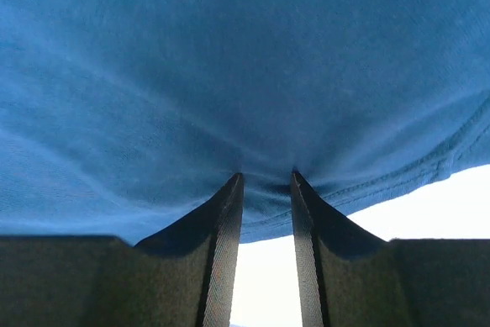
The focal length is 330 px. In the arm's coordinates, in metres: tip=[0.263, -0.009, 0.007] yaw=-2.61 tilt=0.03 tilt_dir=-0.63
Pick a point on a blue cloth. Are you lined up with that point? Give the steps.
Blue cloth: at (365, 61)
Going straight down, the gripper lands at: (266, 179)
Gap right in the image ≈ 0.030 m
Gap up in the image ≈ 0.066 m
Image right, in the arm's axes = (cos(yaw), sin(yaw)) = (cos(-2.61), sin(-2.61)) = (-0.862, -0.507)
Image up, in the arm's axes = (-sin(yaw), cos(yaw)) = (0.507, -0.862)
Move = gap right * image right + gap up * image up = 0.030 * (-0.862, -0.507) + 0.066 * (0.507, -0.862) = (0.008, -0.072) m
New position = tip + move = (0.263, -0.009) + (0.008, -0.072) = (0.271, -0.081) m
Length of the move = sqrt(0.008^2 + (-0.072)^2) = 0.072 m
Lined up (within 0.02 m)? 0.072 >= 0.02, so no
